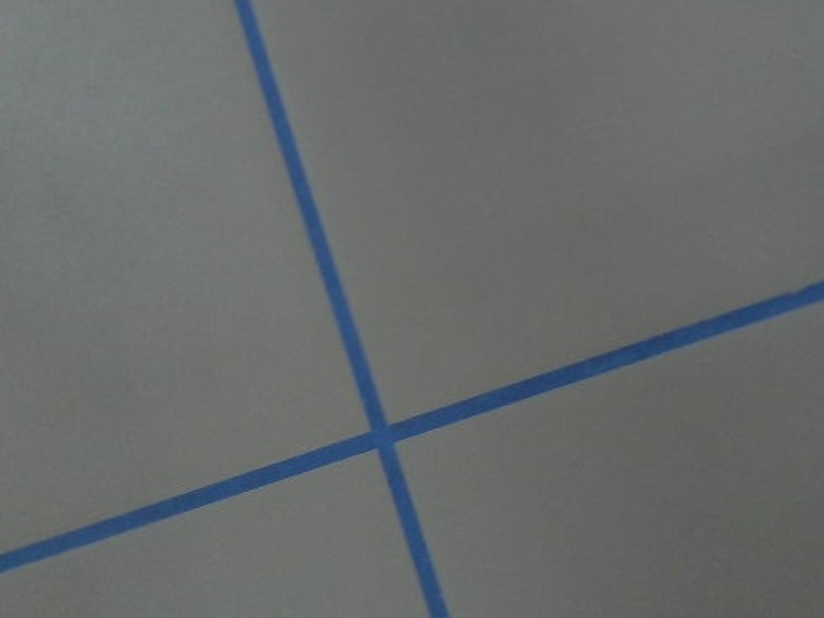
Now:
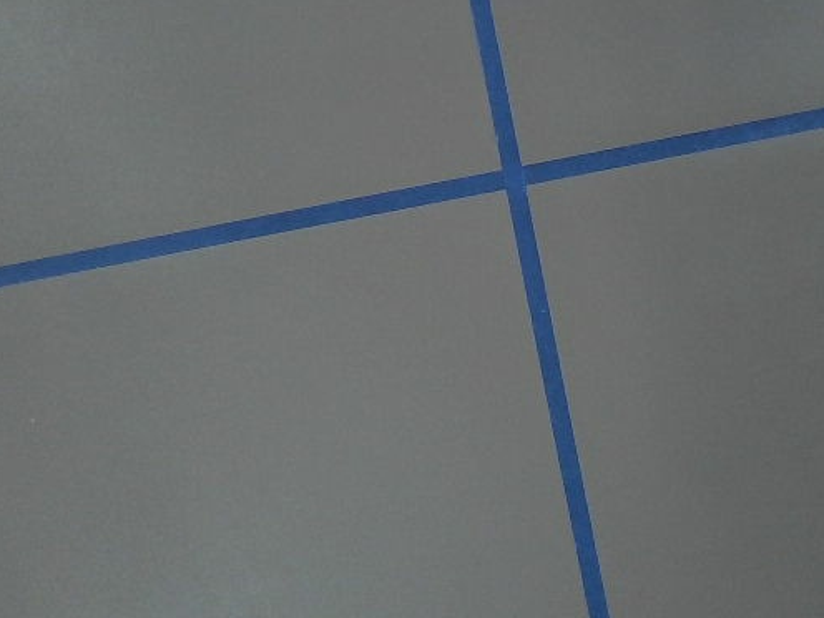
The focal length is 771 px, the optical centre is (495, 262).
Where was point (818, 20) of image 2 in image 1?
[637, 257]
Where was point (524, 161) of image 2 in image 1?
[389, 421]
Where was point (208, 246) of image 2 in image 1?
[129, 530]
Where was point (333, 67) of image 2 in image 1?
[219, 358]
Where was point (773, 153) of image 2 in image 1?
[614, 385]
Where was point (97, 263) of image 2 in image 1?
[42, 554]
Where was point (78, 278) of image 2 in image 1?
[28, 569]
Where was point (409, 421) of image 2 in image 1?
out of view
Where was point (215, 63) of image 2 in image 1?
[124, 369]
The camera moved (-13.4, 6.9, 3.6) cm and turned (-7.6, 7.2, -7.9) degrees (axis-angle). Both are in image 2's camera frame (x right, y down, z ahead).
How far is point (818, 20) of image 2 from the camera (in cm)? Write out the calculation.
Match in image 1: (637, 257)
Lens distortion: small
Without the rotation = (637, 257) rotated by (7.6, -7.2, 7.9) degrees = (546, 168)
Shift in x = 546 − 818 = -272 px
Pixels from centre = 546 − 495 = 51 px
Depth = (focal length × move right − pixels from centre × move ahead) ÷ shift = (771 × (-13.4) − 51 × 3.6) ÷ (-272) = (-10331.4 − 183.6) ÷ (-272) = -10515 ÷ (-272) = 38.7 cm
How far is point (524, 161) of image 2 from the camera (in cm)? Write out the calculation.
Match in image 1: (389, 421)
Lens distortion: small
Without the rotation = (389, 421) rotated by (7.6, -7.2, 7.9) degrees = (277, 297)
Shift in x = 277 − 524 = -247 px
Pixels from centre = 277 − 495 = -218 px
Depth = (focal length × move right − pixels from centre × move ahead) ÷ shift = (771 × (-13.4) − (-218) × 3.6) ÷ (-247) = (-10331.4 − (-784.8)) ÷ (-247) = -9546.6 ÷ (-247) = 38.7 cm
